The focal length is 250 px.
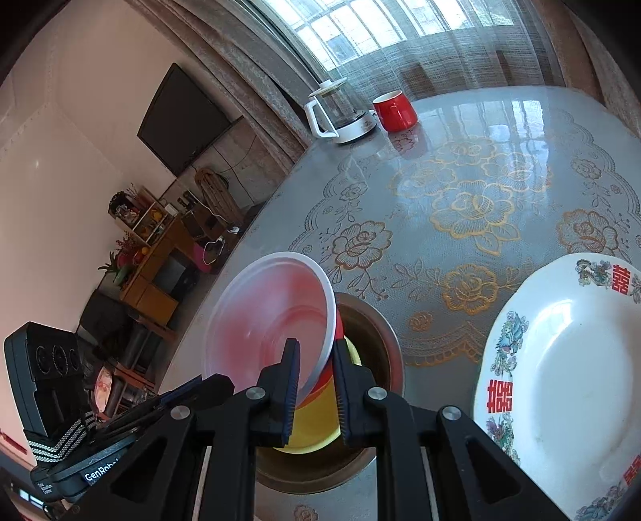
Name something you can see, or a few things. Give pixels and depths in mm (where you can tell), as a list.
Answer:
- white patterned plate [561, 369]
- yellow bowl [317, 433]: 159 mm
- pink bowl [273, 317]: 194 mm
- TV [180, 120]: 1242 mm

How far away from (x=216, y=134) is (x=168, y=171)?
0.956 metres

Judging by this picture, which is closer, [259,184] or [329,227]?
[329,227]

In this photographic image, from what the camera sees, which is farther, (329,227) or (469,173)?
(329,227)

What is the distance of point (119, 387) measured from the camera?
1765 millimetres

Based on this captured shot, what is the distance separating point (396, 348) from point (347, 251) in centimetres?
19.2

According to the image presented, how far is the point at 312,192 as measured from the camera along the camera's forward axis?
1.652 ft

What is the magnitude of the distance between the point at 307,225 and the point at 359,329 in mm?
277

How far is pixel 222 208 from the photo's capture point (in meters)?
1.873

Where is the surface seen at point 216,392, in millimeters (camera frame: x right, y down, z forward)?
(-61, 69, 132)

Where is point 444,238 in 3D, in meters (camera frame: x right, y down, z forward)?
(0.146, -0.047, 0.249)

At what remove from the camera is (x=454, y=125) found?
0.373m

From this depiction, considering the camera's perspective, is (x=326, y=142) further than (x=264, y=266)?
Yes

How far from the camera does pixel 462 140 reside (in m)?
0.332

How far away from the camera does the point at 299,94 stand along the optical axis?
82.5 centimetres

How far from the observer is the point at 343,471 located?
0.120 metres

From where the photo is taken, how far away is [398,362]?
14.9cm

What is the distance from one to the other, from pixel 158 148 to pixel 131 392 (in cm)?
238.9
